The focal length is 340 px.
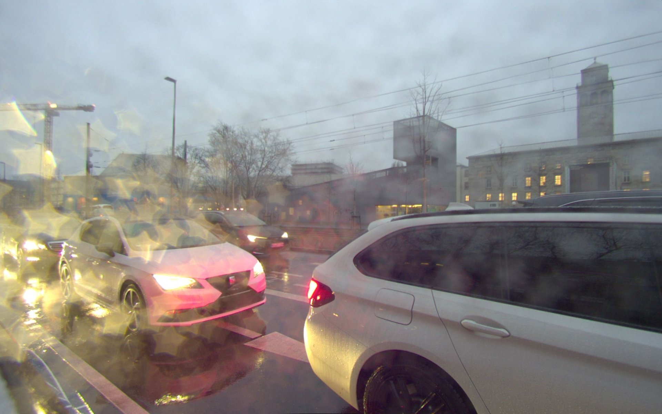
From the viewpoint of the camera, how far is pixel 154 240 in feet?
22.0

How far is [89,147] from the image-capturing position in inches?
1328

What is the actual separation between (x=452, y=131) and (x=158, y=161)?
57773mm

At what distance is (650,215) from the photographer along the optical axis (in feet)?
4.85

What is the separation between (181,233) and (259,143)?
73.5 metres

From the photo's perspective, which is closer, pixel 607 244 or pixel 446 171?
pixel 607 244

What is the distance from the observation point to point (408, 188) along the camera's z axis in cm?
4372

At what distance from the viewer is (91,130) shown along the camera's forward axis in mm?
33979

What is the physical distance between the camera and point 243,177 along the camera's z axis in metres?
67.2

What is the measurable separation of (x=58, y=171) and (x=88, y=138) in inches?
235

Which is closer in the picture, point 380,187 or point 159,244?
point 159,244

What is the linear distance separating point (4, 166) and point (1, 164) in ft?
1.40

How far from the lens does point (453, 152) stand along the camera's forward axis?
48386mm

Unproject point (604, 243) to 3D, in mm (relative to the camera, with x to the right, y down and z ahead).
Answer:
(1324, 173, 1636)

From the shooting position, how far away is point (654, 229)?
57.6 inches

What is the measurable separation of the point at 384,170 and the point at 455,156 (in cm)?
1115

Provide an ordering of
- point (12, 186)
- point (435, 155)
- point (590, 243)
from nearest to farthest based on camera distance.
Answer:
point (590, 243)
point (435, 155)
point (12, 186)

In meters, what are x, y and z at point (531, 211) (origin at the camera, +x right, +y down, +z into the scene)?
(1.07, 0.03, 1.79)

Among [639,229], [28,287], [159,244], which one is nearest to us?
[639,229]

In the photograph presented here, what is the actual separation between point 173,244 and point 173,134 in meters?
15.5

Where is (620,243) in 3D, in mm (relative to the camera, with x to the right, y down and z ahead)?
(1362, 168, 1592)

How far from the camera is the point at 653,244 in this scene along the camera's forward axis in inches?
57.1

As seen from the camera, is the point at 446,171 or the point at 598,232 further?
the point at 446,171
